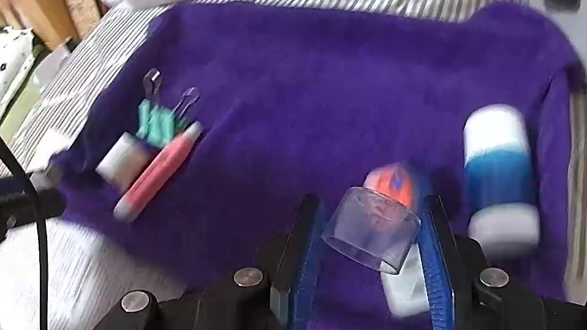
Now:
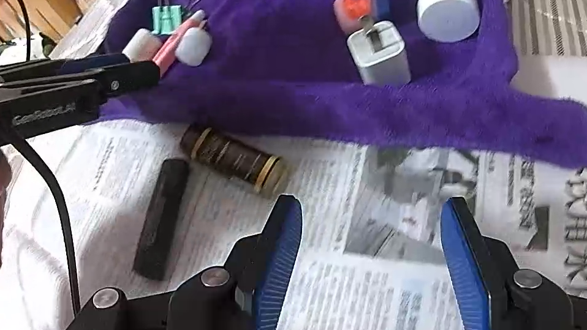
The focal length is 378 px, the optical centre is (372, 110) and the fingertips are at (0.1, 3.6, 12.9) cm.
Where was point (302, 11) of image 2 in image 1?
[324, 160]
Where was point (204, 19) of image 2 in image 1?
[201, 137]
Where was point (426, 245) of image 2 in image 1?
out of view
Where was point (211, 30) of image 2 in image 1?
[210, 153]
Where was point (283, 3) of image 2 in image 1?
[300, 143]
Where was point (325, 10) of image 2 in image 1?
[352, 167]
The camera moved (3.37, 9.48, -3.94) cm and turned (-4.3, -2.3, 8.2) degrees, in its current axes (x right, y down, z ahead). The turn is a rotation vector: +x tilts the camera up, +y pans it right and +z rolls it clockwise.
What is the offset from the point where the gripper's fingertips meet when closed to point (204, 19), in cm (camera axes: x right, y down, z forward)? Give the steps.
Same point in image 1: (201, 137)
Lens distortion: too large to triangulate
Estimated depth: about 29.8 cm
Right of the camera: about -14.5 cm
Down from the camera: about -7.8 cm
Offset = (right, down, depth) - fingertips = (-14.5, -7.8, 29.8) - (0.1, 3.6, 12.9) = (-14.6, -11.4, 16.9) cm
Between the fingers? no
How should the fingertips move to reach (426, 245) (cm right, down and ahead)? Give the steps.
Same point in image 1: out of view, so can't triangulate
Estimated depth: about 16.7 cm
Right of the camera: about 2.5 cm
Down from the camera: about 6.3 cm
Offset = (right, down, depth) - fingertips = (2.5, 6.3, 16.7) - (0.1, 3.6, 12.9) = (2.4, 2.7, 3.8) cm
Between the fingers? no
